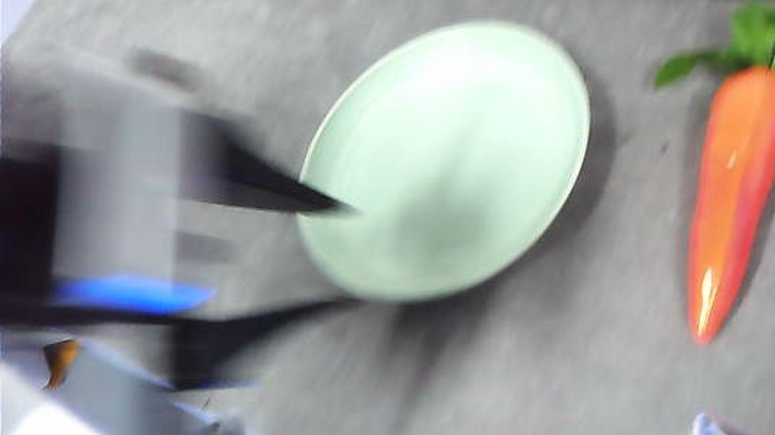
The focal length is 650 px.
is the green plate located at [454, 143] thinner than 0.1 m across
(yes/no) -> no
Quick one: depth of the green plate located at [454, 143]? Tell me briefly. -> Close to 0.447 m.
